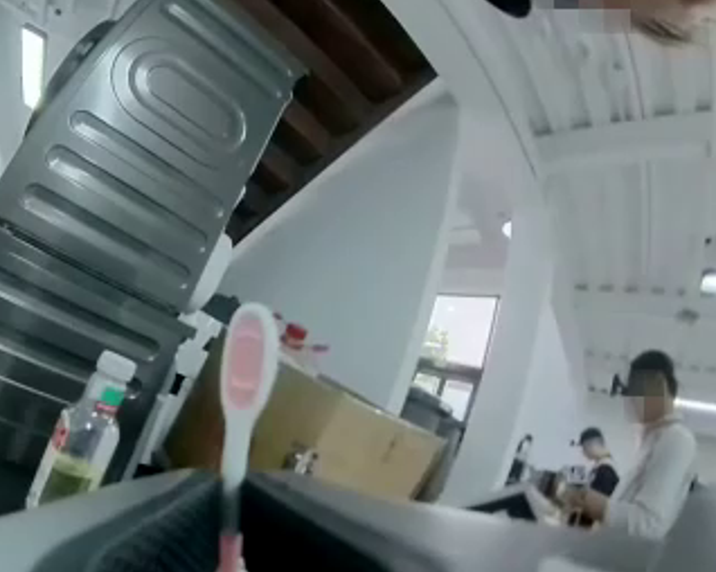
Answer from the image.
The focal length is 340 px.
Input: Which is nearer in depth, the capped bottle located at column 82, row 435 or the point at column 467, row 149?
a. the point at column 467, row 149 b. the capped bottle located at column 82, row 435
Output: b
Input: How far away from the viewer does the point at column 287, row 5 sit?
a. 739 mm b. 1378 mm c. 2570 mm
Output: b
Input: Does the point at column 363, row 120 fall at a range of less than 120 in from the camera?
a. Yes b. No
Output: a
